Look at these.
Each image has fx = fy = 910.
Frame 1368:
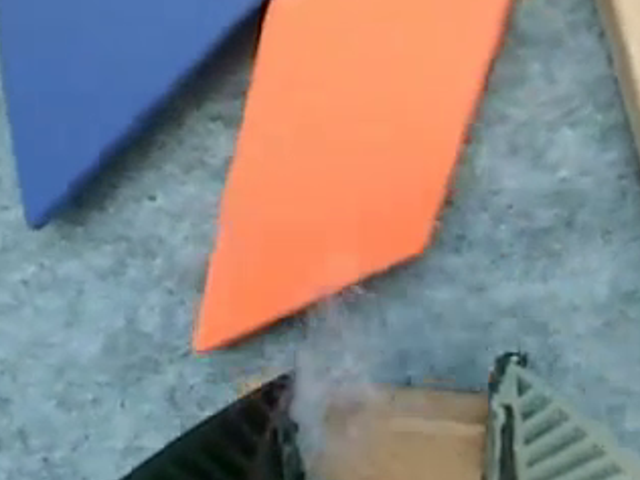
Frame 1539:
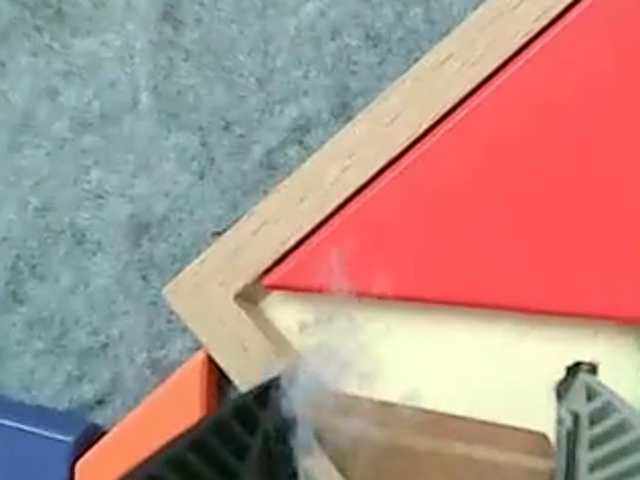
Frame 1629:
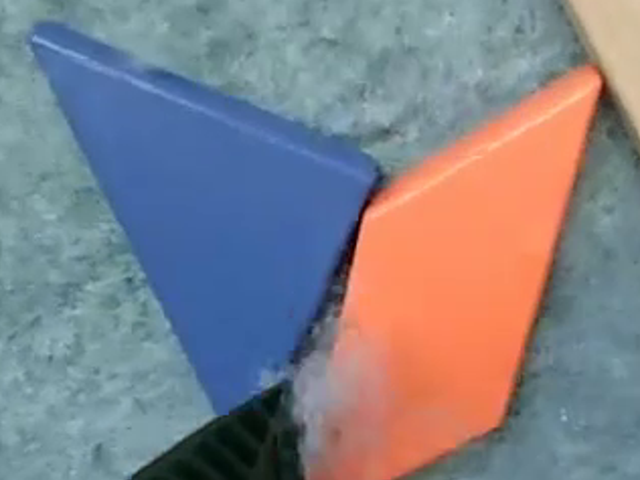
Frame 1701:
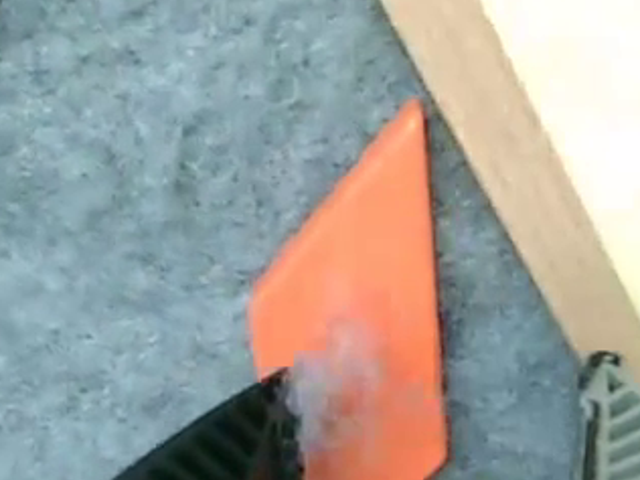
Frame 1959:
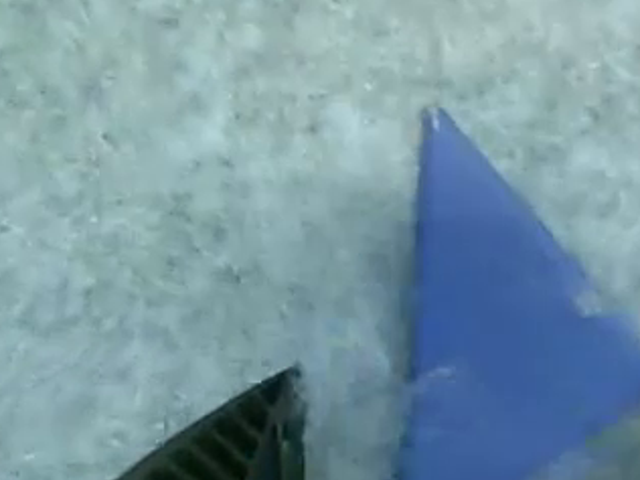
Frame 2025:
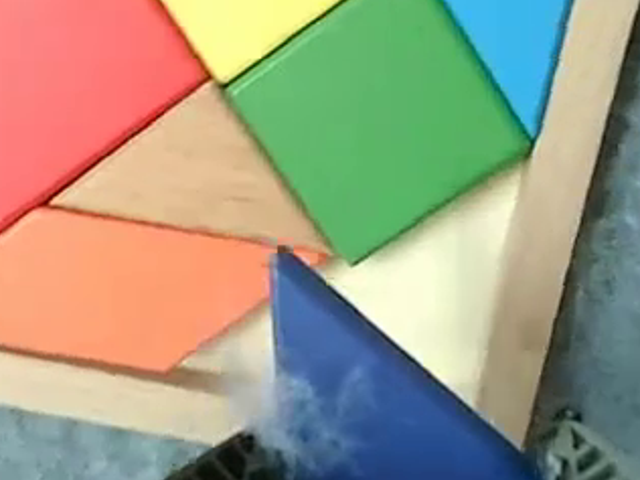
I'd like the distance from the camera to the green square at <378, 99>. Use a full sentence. The image puts the green square at <378, 99> at a depth of 13.6 cm.
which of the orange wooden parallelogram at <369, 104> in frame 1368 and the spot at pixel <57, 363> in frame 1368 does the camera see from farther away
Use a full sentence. Ranking the orange wooden parallelogram at <369, 104> in frame 1368 and the spot at pixel <57, 363> in frame 1368 by depth, the farther comes out as the spot at pixel <57, 363> in frame 1368.
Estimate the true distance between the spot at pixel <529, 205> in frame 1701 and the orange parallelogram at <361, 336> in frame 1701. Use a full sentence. The segment joining the spot at pixel <529, 205> in frame 1701 and the orange parallelogram at <361, 336> in frame 1701 has a length of 2.8 cm.
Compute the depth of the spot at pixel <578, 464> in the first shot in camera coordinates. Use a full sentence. The depth at the spot at pixel <578, 464> in the first shot is 10.2 cm.
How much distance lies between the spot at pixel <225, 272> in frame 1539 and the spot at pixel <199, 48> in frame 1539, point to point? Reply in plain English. Straight-line distance, the spot at pixel <225, 272> in frame 1539 to the spot at pixel <199, 48> in frame 1539: 4.1 cm.
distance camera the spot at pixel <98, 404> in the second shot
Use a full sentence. The spot at pixel <98, 404> in the second shot is at a depth of 17.7 cm.
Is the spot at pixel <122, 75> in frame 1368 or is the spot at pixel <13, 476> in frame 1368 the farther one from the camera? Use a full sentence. Depth comparison of the spot at pixel <122, 75> in frame 1368 and the spot at pixel <13, 476> in frame 1368: the farther is the spot at pixel <13, 476> in frame 1368.
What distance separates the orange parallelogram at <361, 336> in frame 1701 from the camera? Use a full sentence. In camera coordinates, the orange parallelogram at <361, 336> in frame 1701 has a depth of 11.9 cm.
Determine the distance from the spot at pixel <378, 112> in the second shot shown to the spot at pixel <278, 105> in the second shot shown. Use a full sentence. The spot at pixel <378, 112> in the second shot shown and the spot at pixel <278, 105> in the second shot shown are 2.1 cm apart.
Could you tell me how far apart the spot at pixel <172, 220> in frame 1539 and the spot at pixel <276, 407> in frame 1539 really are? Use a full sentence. The 3D distance between the spot at pixel <172, 220> in frame 1539 and the spot at pixel <276, 407> in frame 1539 comes to 5.9 cm.
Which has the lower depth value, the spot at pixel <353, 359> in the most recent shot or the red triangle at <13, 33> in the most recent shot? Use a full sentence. Looking at the spot at pixel <353, 359> in the most recent shot and the red triangle at <13, 33> in the most recent shot, the camera sits closer to the spot at pixel <353, 359> in the most recent shot.
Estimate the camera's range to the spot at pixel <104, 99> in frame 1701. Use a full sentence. The distance between the camera and the spot at pixel <104, 99> in frame 1701 comes out to 12.0 cm.
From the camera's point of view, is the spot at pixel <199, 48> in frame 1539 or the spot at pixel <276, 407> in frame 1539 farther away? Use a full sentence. Depth comparison of the spot at pixel <276, 407> in frame 1539 and the spot at pixel <199, 48> in frame 1539: the farther is the spot at pixel <199, 48> in frame 1539.
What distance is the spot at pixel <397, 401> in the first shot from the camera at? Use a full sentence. The camera is separated from the spot at pixel <397, 401> in the first shot by 12.3 cm.
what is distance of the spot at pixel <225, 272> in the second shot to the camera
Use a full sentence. Relative to the camera, the spot at pixel <225, 272> in the second shot sits at a depth of 16.0 cm.
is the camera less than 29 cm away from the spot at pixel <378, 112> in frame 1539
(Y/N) Y.
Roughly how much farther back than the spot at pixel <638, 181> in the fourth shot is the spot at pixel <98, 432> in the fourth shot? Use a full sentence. The depth offset of the spot at pixel <98, 432> in the fourth shot relative to the spot at pixel <638, 181> in the fourth shot is 2.1 cm.
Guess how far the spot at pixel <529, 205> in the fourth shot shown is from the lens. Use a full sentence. The depth of the spot at pixel <529, 205> in the fourth shot shown is 11.1 cm.
